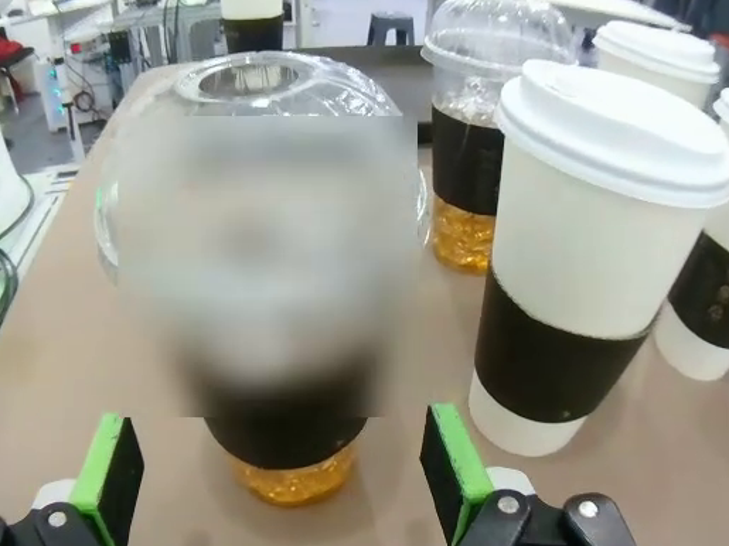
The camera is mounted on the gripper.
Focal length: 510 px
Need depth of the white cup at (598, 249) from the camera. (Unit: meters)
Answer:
0.148 meters from the camera.
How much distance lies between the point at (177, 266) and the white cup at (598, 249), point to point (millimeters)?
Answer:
They're about 120 millimeters apart.
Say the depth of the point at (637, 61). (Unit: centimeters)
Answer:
Close to 25.8 centimeters.
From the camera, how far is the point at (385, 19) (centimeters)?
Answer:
The camera is 343.9 centimeters from the point at (385, 19).
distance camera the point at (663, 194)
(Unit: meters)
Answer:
That's 0.125 meters.
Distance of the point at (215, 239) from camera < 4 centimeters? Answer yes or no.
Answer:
no
